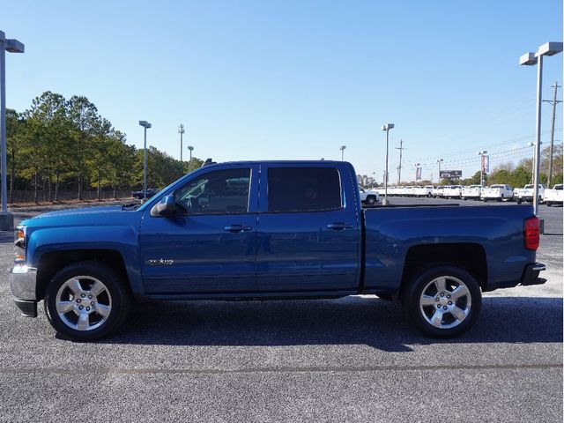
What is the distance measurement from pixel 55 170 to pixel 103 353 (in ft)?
132

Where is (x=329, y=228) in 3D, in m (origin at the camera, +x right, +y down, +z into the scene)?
(0.50, 0.18, 4.69)

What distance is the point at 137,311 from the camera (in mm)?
5855

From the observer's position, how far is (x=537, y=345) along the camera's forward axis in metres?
4.59

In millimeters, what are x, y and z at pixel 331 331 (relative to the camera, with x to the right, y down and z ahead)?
(562, 1358, 4996)

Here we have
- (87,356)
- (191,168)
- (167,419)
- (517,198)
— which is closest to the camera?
(167,419)

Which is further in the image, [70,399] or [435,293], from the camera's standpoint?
[435,293]

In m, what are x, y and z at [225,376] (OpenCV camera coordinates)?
(-0.49, 1.42, 3.79)

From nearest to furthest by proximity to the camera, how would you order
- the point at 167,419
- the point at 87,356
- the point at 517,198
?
the point at 167,419
the point at 87,356
the point at 517,198

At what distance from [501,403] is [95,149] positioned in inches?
1874

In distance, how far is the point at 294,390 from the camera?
3523 mm

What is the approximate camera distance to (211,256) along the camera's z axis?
4.64 m

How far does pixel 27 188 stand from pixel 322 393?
186 ft

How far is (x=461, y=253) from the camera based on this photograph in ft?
16.8

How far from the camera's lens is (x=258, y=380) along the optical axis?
12.2ft

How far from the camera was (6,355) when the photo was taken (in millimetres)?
4215

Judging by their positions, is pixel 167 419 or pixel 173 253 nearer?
pixel 167 419

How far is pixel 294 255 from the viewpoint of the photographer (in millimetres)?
4668

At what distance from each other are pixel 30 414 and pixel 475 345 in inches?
159

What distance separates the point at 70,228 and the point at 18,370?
4.71 ft

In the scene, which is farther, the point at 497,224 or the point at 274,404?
the point at 497,224

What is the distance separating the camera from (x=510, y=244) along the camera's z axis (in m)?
4.85

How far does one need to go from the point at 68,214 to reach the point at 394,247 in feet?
11.7
